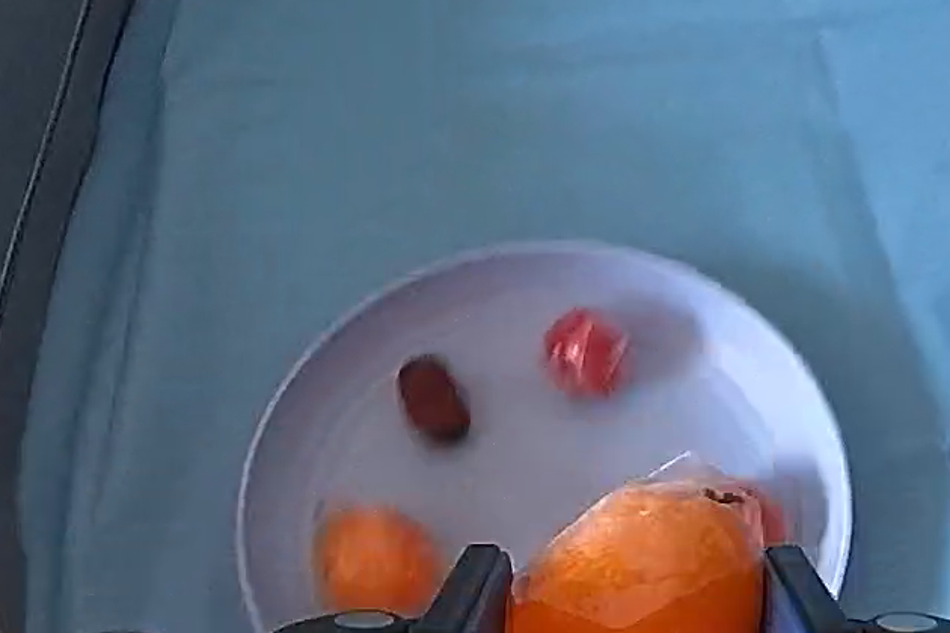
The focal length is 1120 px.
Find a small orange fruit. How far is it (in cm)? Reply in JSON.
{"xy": [376, 556], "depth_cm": 33.1}
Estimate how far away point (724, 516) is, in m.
0.14
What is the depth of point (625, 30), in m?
0.51
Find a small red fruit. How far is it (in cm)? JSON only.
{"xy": [587, 350], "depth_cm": 37.8}
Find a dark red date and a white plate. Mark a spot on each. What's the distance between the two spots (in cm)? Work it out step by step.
Dark red date: pixel (433, 398), depth: about 38.3 cm
White plate: pixel (795, 418), depth: about 37.5 cm
Offset in the image plane: about 12.4 cm
Depth offset = 38.3 - 37.5 = 0.8 cm
Straight-line distance = sqrt(offset in the image plane^2 + depth offset^2) = sqrt(12.4^2 + 0.8^2) = 12.4 cm
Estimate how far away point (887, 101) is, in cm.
48.0
